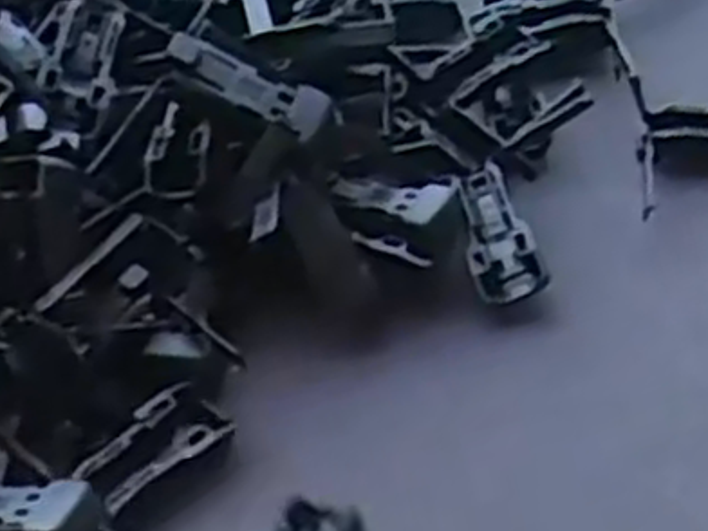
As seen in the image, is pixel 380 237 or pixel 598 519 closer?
pixel 598 519

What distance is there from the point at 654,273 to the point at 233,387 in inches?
5.39

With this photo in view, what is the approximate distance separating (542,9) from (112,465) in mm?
232

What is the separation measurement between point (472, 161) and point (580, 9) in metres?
0.088

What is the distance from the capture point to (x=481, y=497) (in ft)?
1.126

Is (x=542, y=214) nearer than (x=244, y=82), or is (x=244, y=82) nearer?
(x=244, y=82)

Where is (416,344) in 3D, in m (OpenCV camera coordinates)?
(0.019, 0.023, 0.380)

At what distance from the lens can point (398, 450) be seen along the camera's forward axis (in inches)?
13.97

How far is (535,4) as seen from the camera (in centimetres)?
46.6

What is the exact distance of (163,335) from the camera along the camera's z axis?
0.368 m

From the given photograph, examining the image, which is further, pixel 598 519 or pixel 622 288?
pixel 622 288

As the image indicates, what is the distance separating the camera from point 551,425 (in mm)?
361

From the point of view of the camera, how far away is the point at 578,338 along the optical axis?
1.255ft

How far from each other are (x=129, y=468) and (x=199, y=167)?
0.085m

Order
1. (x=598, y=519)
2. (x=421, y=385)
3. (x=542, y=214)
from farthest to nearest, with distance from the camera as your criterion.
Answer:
(x=542, y=214)
(x=421, y=385)
(x=598, y=519)

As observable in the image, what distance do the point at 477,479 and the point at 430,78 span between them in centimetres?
14.2

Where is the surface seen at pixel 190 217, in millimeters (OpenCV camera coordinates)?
(-46, -13, 367)

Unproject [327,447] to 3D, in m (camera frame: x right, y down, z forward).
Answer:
(-0.007, 0.050, 0.355)

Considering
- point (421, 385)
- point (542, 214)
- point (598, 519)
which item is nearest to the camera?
point (598, 519)

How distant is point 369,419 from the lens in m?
0.362

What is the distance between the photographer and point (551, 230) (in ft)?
1.356

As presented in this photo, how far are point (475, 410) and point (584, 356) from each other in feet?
0.127

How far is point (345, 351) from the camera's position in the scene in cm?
37.7
